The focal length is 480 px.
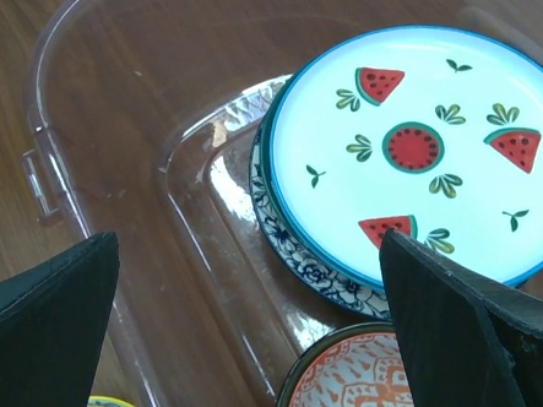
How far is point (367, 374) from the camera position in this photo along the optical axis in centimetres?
32.3

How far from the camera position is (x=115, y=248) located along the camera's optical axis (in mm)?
146

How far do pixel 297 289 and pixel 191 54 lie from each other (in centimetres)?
21.0

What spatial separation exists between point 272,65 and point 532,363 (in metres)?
0.410

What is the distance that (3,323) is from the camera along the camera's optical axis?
8.0 centimetres

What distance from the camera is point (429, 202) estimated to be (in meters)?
0.317

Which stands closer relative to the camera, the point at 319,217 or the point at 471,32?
the point at 319,217

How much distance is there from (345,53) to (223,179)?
144 mm

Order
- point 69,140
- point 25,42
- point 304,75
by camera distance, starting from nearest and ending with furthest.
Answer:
point 69,140
point 304,75
point 25,42

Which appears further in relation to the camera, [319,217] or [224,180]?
[224,180]

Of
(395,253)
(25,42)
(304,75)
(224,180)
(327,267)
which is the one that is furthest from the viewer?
(25,42)

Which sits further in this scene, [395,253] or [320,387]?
[320,387]

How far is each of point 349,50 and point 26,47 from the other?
0.342 m

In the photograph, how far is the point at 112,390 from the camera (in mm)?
361

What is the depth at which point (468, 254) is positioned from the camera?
0.979 feet

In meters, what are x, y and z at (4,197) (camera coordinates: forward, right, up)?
(0.425, -0.242, 0.005)

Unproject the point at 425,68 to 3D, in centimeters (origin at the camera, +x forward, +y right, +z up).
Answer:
(35.8, 11.5, 10.1)

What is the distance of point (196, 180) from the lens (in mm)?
416

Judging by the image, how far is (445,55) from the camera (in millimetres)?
359

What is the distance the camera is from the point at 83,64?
1.004 ft

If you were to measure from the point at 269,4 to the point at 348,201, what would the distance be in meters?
0.176

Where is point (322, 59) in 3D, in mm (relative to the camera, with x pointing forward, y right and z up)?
(362, 39, 109)

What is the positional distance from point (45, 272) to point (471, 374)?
89mm
